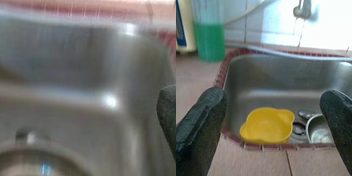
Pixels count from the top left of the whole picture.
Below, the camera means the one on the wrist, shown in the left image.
- which is deeper the surface at <65, 168> or the surface at <26, 139>
A: the surface at <26, 139> B: the surface at <65, 168>
- A
- which is deeper the surface at <67, 164> or the surface at <120, 62>
A: the surface at <67, 164> B: the surface at <120, 62>
- B
- Distance of the surface at <86, 52> from the lens?
A: 3.583 meters B: 0.458 meters C: 1.804 meters D: 0.909 meters
- B
- depth of the surface at <42, 39>
A: 0.836 meters B: 0.448 meters C: 1.562 meters D: 2.918 meters
- B
- What is the distance between the camera and the surface at <92, 34>?
A: 0.437 meters B: 0.850 meters C: 1.655 meters
- A
